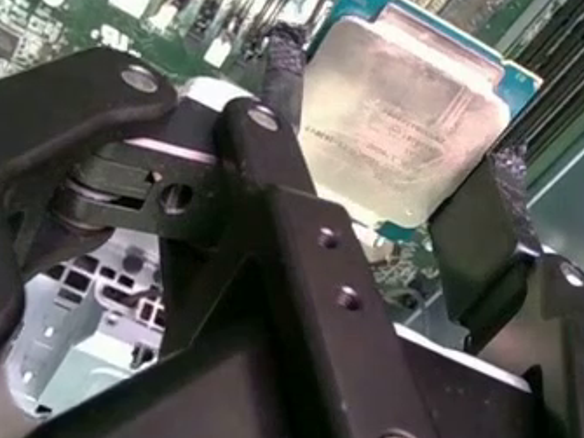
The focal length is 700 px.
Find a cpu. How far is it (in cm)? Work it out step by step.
Position in the image: (410, 114)
Endpoints: (309, 64), (474, 163)
Apparent span = √((474 - 309)² + (163 - 64)²) = 192 px
True span ≈ 4.1 cm
Distance from the camera = focal length · true span / apparent span = 700 · 4.1 / 192 = 14.9 cm
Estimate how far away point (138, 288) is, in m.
0.347
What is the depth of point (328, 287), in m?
0.078
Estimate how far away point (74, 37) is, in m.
0.274
